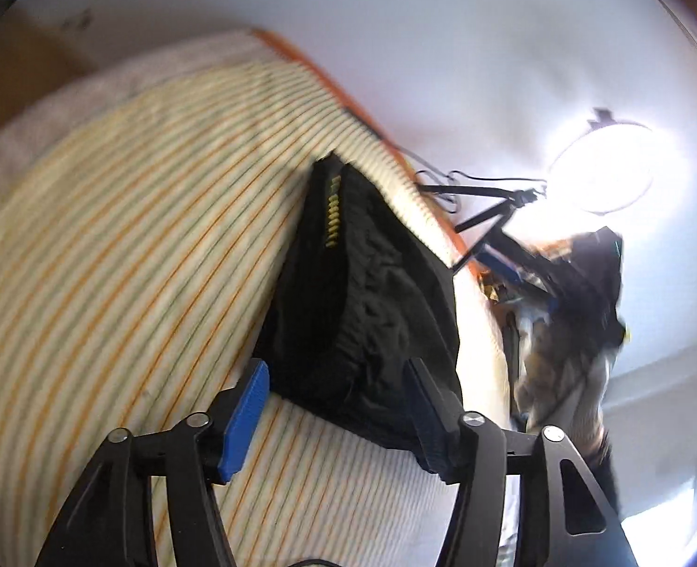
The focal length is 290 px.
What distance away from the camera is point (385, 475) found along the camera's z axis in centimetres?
19.8

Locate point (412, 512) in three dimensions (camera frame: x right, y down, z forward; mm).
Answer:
(64, 219, 207)

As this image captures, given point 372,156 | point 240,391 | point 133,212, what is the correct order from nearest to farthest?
point 240,391 < point 133,212 < point 372,156

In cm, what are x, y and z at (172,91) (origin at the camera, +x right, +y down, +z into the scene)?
(-13.4, -15.0, 15.4)

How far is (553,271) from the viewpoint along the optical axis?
200 mm

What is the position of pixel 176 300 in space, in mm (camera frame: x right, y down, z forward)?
(-88, 8, 128)

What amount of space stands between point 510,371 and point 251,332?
0.658 m

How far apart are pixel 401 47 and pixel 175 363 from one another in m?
0.477

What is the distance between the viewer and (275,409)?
151mm

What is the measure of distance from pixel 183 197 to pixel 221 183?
0.031m

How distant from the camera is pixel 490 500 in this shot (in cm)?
4.3

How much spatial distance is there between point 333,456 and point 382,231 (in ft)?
0.608

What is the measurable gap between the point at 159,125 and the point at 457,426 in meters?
0.229

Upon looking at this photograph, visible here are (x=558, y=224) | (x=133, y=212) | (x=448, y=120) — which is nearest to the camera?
(x=133, y=212)

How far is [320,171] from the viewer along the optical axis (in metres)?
0.235

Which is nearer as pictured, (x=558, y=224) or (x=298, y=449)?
(x=298, y=449)

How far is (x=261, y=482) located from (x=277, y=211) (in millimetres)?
178

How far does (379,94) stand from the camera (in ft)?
1.301

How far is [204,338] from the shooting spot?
0.133 m

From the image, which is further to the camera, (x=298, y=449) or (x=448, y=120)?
(x=448, y=120)

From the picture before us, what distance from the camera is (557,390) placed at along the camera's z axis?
0.205 m

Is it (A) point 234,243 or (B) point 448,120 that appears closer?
(A) point 234,243

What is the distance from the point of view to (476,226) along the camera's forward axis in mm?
559
